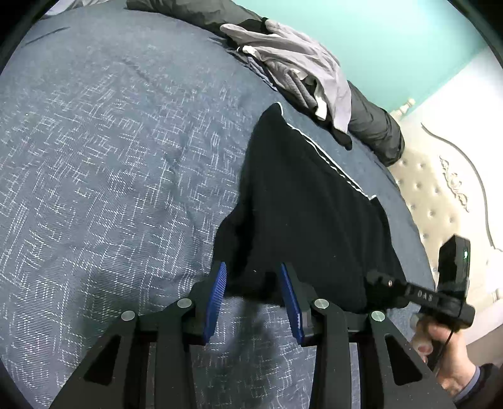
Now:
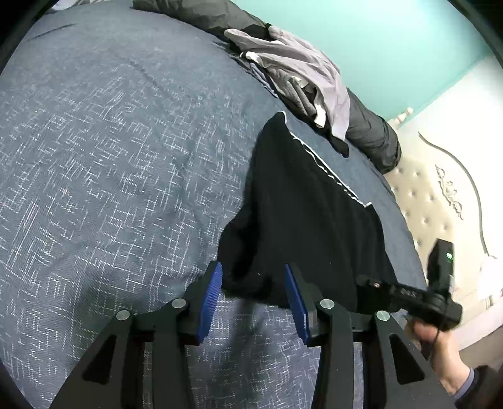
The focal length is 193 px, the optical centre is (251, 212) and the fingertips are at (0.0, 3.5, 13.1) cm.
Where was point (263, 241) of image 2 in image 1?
[260, 237]
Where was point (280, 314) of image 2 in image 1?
[282, 315]
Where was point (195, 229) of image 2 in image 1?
[188, 227]
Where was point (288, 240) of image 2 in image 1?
[289, 236]
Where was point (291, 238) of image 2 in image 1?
[292, 234]
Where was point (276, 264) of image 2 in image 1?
[275, 262]
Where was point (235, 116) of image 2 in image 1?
[231, 109]
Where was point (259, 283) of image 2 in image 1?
[259, 282]
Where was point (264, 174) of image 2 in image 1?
[261, 166]
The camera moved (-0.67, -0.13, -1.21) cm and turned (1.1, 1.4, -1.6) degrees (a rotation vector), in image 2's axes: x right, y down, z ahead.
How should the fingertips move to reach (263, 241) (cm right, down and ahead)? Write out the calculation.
In image 1: (260, 237)
Lens distortion: small
Without the rotation = (260, 237) rotated by (-1.1, -1.4, 1.6) degrees = (255, 241)
Shift in x = 255 - 263 = -8 px, too small to triangulate
Estimated depth: about 17.3 cm
Right of the camera = (x - centre x) * depth / focal length = (263 - 251) * 17.3 / 193 = 1.1 cm
Down from the camera = (y - centre y) * depth / focal length = (241 - 212) * 17.3 / 193 = 2.6 cm
Offset = (right, down, depth) - fingertips = (1.1, 2.6, 17.3) - (0.0, 3.5, 13.1) = (1.1, -0.9, 4.2) cm
Between the fingers? no
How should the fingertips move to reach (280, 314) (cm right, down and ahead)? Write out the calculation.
In image 1: (282, 315)
Lens distortion: too large to triangulate
Estimated depth: about 16.5 cm
Right of the camera: about 2.7 cm
Down from the camera: about 9.7 cm
Offset = (right, down, depth) - fingertips = (2.7, 9.7, 16.5) - (0.0, 3.5, 13.1) = (2.7, 6.2, 3.4) cm
Between the fingers? no
